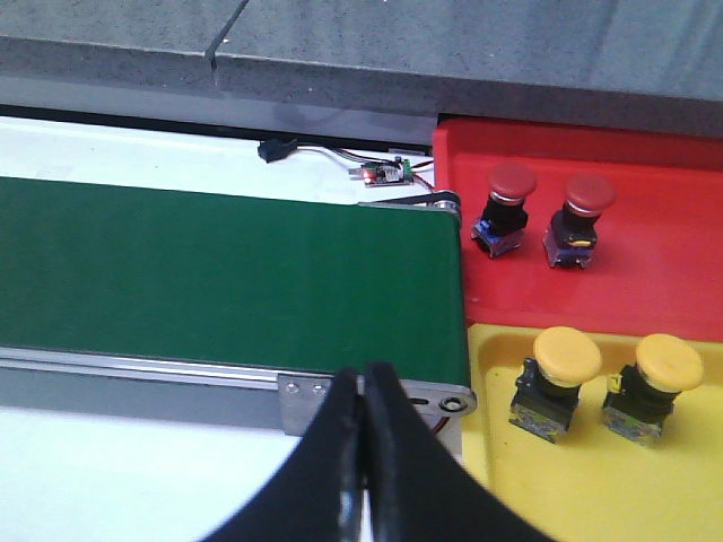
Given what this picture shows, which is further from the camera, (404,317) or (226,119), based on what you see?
(226,119)

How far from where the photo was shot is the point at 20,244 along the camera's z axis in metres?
0.380

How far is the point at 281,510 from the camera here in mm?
66

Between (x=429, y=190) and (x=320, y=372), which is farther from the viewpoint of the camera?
(x=429, y=190)

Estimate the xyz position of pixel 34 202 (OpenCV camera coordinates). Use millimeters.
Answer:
(-236, -40, 409)

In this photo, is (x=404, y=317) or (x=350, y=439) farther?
(x=404, y=317)

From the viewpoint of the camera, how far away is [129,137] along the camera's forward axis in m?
0.589

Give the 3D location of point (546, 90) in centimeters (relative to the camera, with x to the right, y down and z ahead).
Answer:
(17.3, -15.3, 51.4)

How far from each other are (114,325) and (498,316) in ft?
0.840

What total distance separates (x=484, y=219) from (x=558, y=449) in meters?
0.188

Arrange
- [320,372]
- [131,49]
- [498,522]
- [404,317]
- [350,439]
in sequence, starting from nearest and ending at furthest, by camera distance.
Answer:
1. [498,522]
2. [350,439]
3. [320,372]
4. [404,317]
5. [131,49]

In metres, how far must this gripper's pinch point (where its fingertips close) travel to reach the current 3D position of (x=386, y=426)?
0.030

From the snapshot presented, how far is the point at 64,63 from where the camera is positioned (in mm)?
544

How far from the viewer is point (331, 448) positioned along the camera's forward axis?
8.1 cm

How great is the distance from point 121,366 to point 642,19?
635 millimetres

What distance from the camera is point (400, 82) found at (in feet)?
1.718

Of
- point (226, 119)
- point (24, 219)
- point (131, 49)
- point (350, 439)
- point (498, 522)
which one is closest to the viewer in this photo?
point (498, 522)

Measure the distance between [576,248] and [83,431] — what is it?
0.384 meters

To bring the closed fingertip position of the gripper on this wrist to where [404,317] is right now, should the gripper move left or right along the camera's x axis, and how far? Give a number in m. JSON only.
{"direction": "right", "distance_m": 0.026}

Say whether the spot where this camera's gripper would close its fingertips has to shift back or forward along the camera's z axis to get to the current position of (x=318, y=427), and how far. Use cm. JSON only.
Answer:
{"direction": "back", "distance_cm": 2.9}

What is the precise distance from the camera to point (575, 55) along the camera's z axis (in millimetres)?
554

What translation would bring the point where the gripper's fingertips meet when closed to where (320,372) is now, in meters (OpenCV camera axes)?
(-0.025, 0.033, 0.202)

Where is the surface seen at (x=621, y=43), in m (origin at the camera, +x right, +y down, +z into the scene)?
(0.271, -0.221, 0.577)

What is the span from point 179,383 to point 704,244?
1.485 feet

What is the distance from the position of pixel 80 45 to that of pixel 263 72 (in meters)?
0.173

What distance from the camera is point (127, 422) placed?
36.6 centimetres

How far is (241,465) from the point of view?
350mm
